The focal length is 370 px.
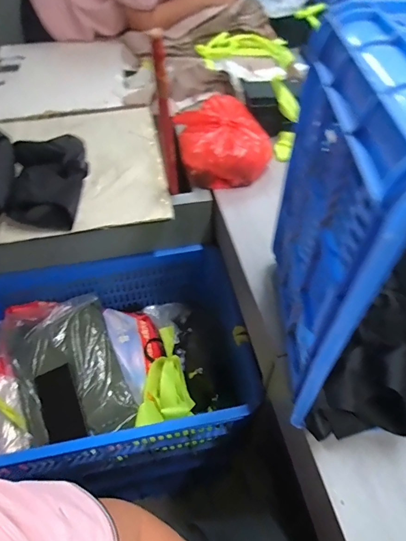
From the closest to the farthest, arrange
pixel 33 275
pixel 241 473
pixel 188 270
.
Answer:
1. pixel 33 275
2. pixel 188 270
3. pixel 241 473

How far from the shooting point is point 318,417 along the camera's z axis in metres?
0.453

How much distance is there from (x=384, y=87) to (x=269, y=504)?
3.375 feet

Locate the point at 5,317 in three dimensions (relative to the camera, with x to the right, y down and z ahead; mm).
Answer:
(-463, 109, 866)

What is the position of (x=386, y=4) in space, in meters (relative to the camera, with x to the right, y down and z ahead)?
(0.190, -0.275, 0.383)

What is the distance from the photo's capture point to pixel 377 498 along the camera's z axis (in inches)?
17.63

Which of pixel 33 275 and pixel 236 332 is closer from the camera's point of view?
pixel 236 332

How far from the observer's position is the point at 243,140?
31.00 inches

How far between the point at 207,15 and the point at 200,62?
25.6 centimetres

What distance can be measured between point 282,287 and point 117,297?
1.720 feet

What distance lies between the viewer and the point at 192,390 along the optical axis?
83.1cm

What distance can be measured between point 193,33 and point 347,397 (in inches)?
46.37

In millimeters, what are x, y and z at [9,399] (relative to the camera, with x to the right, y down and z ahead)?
(-413, 275, 789)

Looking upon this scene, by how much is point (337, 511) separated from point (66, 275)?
0.706 m

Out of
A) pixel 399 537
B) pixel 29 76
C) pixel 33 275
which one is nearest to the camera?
pixel 399 537

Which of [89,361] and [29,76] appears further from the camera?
[29,76]

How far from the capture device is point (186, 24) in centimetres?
115.8

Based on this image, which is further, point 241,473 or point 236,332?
point 241,473

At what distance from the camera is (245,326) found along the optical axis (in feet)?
2.422

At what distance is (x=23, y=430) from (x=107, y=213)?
18.97 inches

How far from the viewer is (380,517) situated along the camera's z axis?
438mm

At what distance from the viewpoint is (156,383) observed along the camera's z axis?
2.781 ft

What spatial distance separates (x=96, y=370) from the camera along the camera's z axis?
0.802m
